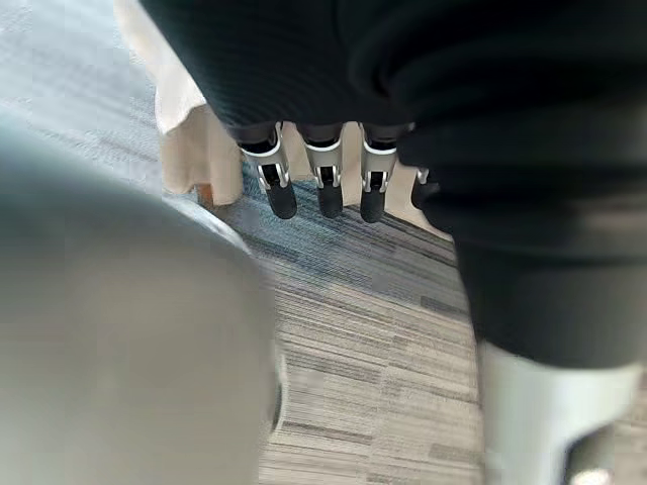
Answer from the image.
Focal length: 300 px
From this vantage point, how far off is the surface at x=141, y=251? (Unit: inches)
Around 4.0in.
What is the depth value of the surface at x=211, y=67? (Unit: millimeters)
70mm from the camera.
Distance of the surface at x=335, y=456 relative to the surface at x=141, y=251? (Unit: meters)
Straight line: 0.638m.
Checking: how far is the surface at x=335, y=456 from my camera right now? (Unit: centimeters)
It's about 59.4cm away.
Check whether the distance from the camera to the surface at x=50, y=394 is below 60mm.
No
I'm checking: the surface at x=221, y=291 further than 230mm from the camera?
No
